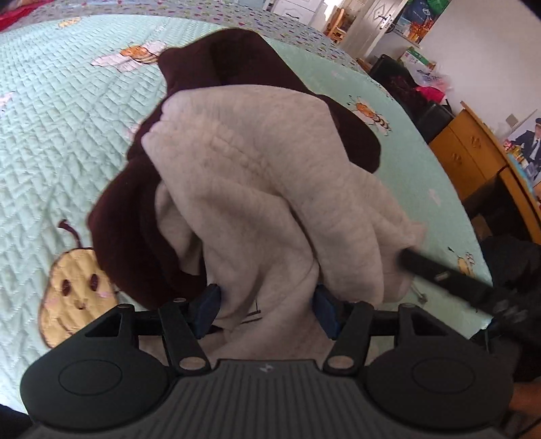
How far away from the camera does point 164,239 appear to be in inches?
5.30

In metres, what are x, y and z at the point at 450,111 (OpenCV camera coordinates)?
(1.353, -0.864, 1.330)

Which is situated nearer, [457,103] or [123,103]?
[123,103]

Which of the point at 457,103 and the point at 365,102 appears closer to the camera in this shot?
the point at 365,102

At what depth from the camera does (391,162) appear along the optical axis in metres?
0.460

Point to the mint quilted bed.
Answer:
(50, 134)

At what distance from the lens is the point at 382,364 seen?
0.054 meters

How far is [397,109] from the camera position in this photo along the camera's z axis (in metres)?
0.738

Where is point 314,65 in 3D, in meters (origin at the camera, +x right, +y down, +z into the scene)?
(0.150, -0.509, 0.653)

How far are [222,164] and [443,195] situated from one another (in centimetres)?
59.8

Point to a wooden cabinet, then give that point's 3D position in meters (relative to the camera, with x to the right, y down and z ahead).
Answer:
[473, 152], at (1.051, -0.390, 0.906)

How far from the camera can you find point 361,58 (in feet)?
6.472

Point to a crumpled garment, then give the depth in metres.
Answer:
(256, 176), 0.123 metres

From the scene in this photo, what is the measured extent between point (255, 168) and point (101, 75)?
38.5 centimetres

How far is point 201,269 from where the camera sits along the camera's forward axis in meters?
0.141

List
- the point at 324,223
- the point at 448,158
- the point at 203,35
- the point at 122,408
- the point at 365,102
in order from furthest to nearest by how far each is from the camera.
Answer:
1. the point at 448,158
2. the point at 365,102
3. the point at 203,35
4. the point at 324,223
5. the point at 122,408

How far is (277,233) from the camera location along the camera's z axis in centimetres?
12.3

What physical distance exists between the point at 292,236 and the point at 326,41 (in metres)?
1.389

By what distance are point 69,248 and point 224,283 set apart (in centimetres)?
14.9

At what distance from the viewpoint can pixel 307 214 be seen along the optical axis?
0.119 metres
